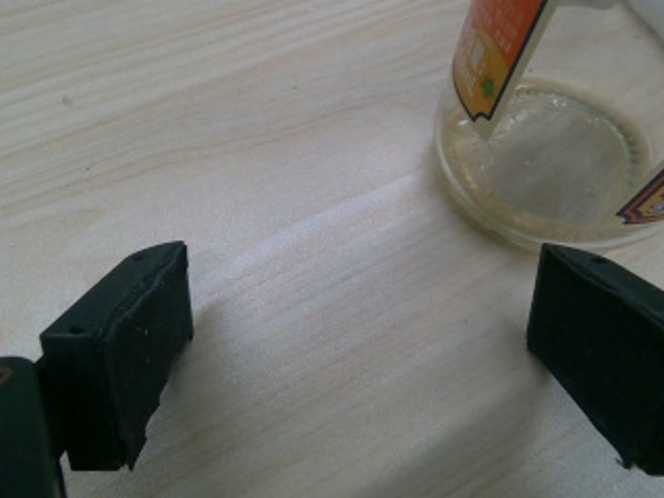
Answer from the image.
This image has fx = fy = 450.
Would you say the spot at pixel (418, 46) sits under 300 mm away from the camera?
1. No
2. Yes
2. Yes
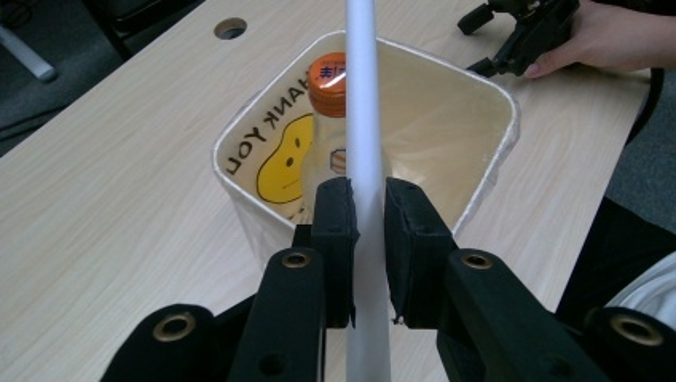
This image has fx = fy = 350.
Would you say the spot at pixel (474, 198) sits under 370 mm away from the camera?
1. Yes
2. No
1. Yes
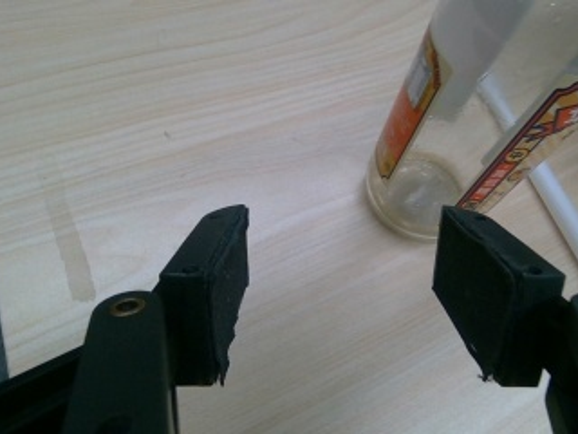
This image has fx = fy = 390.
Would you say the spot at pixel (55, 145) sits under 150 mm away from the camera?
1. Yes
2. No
2. No
